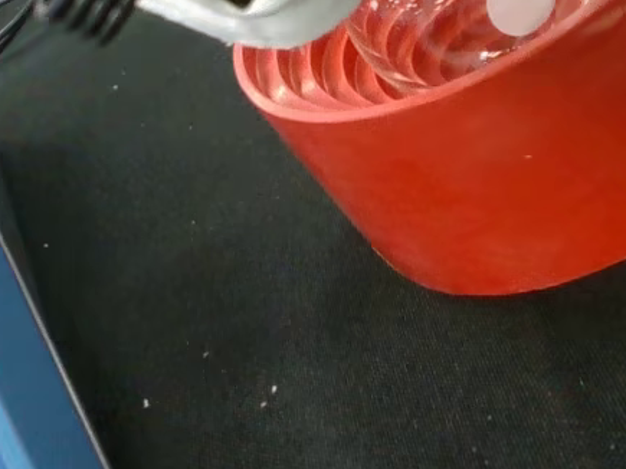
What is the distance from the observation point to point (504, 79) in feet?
0.416

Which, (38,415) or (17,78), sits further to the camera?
(17,78)

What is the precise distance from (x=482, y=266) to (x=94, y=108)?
0.640 feet

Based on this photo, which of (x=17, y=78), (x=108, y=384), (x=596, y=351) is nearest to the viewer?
(x=596, y=351)

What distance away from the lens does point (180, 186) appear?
251 millimetres

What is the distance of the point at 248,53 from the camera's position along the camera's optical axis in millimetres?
176

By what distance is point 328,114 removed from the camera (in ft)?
0.471

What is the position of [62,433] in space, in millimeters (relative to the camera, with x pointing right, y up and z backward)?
(-43, -34, -155)

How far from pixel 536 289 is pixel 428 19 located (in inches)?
2.13

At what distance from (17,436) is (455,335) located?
7.7cm

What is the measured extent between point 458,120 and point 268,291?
8.2cm

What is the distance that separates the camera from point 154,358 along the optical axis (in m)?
0.207

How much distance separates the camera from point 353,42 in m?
0.171

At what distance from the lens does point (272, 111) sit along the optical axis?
0.154 meters

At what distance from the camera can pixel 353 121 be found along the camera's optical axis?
0.455 feet

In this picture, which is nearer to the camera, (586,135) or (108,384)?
(586,135)

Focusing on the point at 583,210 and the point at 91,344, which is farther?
the point at 91,344

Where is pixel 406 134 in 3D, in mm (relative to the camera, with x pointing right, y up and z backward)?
(15, 16, -136)

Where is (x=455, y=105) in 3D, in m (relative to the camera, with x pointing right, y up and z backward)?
(0.021, 0.019, -0.130)

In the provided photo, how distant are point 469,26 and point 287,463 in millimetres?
87

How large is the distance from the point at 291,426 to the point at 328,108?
0.062 meters

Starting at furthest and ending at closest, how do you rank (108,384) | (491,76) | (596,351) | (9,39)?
(9,39) > (108,384) > (596,351) > (491,76)

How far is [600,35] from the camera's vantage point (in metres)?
0.126
